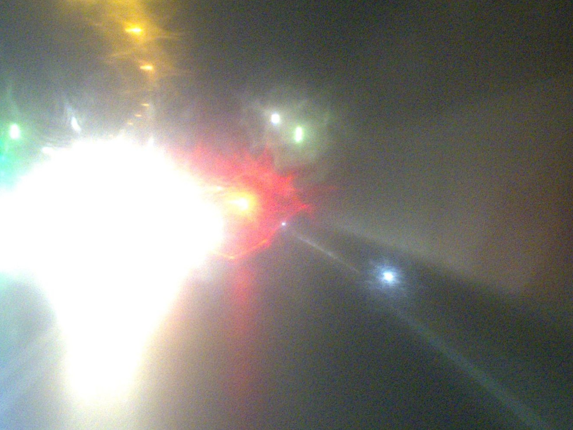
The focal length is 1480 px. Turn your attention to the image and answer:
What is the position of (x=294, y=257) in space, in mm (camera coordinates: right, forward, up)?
(153, 28875, -814)

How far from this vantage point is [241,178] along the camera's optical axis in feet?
94.7

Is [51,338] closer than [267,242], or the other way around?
[51,338]

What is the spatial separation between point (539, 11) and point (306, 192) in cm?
1225

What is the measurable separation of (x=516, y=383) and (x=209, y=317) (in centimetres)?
1799

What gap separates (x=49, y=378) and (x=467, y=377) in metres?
3.40

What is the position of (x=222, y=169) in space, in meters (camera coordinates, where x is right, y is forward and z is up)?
(-1.24, 28.93, 0.89)

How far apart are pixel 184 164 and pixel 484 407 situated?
1862 cm

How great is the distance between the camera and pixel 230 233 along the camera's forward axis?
1137 inches

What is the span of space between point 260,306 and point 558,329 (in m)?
14.8

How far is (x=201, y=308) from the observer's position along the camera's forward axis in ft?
94.7

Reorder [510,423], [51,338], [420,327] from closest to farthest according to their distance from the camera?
[510,423]
[51,338]
[420,327]

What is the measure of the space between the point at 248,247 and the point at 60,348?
1505 centimetres

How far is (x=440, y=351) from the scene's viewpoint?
13770 millimetres

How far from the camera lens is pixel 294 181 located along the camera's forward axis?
94.2 ft

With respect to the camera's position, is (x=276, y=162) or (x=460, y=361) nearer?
(x=460, y=361)

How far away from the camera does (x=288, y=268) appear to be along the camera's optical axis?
28.9 metres

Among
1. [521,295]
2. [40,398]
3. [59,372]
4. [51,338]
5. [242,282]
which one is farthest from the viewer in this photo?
[242,282]

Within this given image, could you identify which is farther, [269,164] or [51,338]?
[269,164]

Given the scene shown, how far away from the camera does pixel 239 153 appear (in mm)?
28861

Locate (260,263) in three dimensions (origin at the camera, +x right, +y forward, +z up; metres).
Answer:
(-0.50, 29.00, -0.95)

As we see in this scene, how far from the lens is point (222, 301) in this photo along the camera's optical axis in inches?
1137

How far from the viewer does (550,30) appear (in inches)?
665
